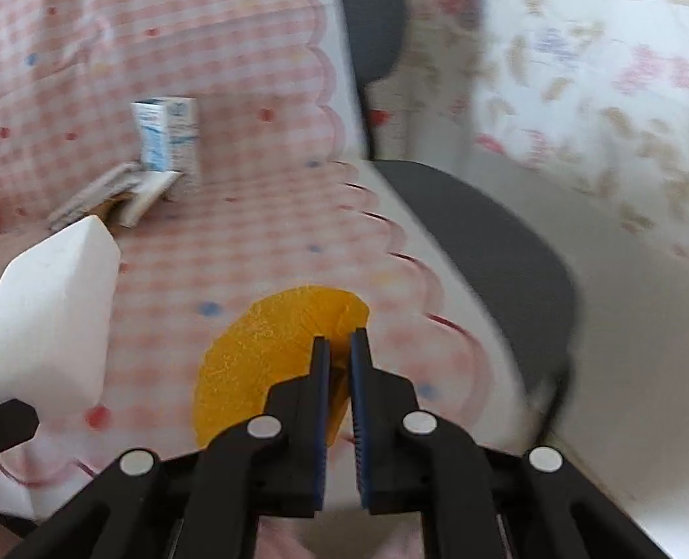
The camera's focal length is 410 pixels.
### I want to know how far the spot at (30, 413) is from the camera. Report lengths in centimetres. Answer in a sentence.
The range from the camera to the spot at (30, 413) is 11.4 cm.

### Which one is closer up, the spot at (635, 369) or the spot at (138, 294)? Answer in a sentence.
The spot at (635, 369) and the spot at (138, 294) differ in depth, and the closer of them is the spot at (138, 294).

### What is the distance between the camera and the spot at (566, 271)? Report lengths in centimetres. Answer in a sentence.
Judging by eye, the spot at (566, 271) is 27.7 cm from the camera.

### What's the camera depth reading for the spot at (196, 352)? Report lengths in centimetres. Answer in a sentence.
The camera is separated from the spot at (196, 352) by 23.1 cm.

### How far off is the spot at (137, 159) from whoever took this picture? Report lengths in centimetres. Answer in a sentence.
Along the camera's viewing axis, the spot at (137, 159) is 42.5 cm out.

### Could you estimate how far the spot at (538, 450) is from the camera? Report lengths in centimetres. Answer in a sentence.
Along the camera's viewing axis, the spot at (538, 450) is 7.1 cm out.

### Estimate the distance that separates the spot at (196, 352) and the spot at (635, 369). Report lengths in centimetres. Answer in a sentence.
The distance of the spot at (196, 352) from the spot at (635, 369) is about 56.0 cm.

